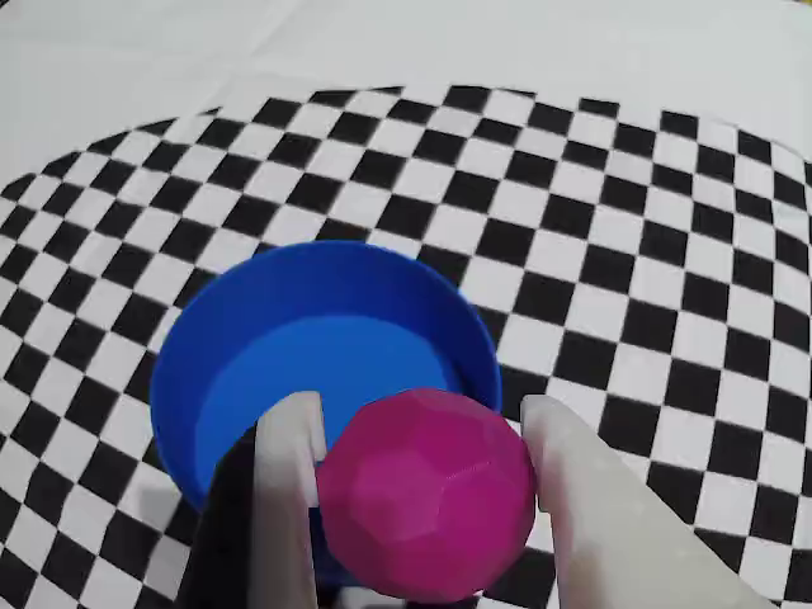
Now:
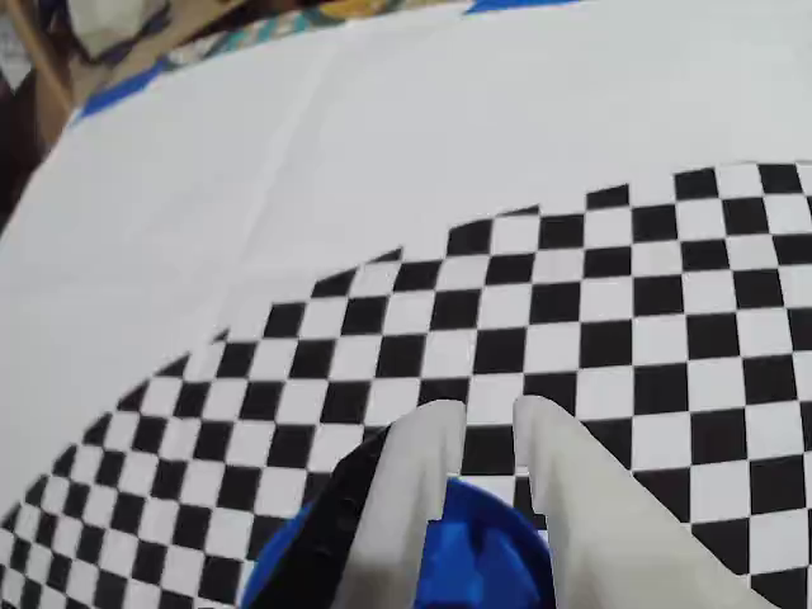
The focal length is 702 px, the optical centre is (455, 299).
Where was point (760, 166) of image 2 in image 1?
[739, 132]
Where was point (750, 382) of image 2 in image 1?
[685, 291]
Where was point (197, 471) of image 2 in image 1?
[150, 217]
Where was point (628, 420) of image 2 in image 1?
[569, 282]
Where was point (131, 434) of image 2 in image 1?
[95, 173]
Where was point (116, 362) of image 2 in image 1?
[101, 109]
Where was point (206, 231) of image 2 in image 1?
[225, 24]
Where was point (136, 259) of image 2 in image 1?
[149, 31]
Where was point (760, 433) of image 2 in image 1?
[684, 335]
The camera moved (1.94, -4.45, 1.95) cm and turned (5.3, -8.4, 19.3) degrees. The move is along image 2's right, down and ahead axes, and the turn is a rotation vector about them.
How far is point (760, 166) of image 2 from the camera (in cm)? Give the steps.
Same point in image 1: (739, 132)
Lens distortion: too large to triangulate
Depth ≈ 28.1 cm
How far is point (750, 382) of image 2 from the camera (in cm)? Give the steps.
Same point in image 1: (685, 291)
Lens distortion: too large to triangulate
Depth ≈ 22.1 cm
